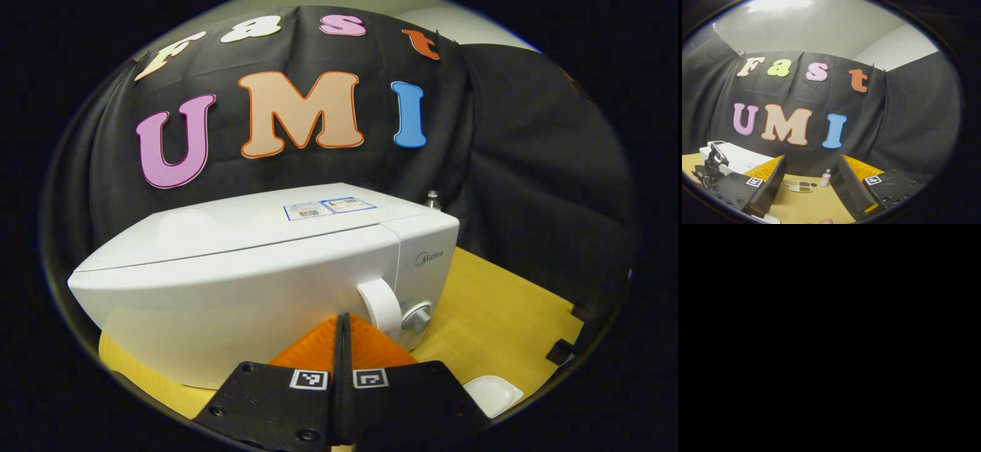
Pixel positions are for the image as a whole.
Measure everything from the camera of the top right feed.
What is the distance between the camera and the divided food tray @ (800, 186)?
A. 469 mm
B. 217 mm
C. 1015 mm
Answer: A
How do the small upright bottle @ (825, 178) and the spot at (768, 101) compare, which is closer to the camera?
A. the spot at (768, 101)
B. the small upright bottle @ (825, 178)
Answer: B
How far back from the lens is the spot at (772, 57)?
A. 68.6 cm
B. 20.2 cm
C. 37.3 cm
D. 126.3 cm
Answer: A
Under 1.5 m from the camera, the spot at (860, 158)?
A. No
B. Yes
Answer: B
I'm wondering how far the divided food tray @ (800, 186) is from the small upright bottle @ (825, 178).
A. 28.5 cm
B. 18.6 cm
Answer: B
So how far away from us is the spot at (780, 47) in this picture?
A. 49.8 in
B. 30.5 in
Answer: A
